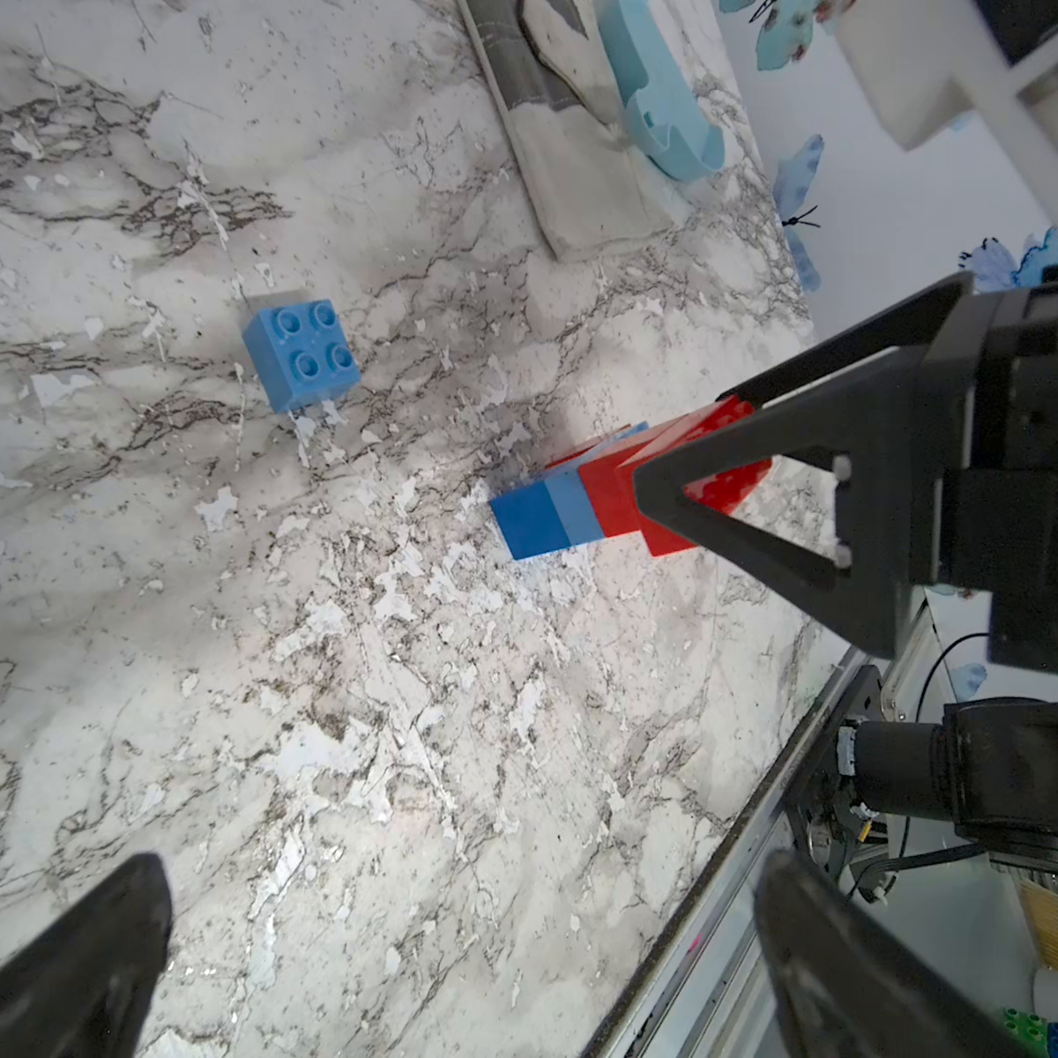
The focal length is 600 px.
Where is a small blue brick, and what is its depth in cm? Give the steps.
Pixel: (294, 336)
Endpoints: (257, 371), (344, 335)
Apparent span = sqrt((344 - 257)^2 + (371 - 335)^2) = 94 px
Physical span ≈ 3.6 cm
Depth = focal length * physical span / apparent span = 600 * 3.6 / 94 = 23.0 cm
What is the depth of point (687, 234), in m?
0.474
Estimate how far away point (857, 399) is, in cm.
12.4
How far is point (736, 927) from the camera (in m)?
0.082
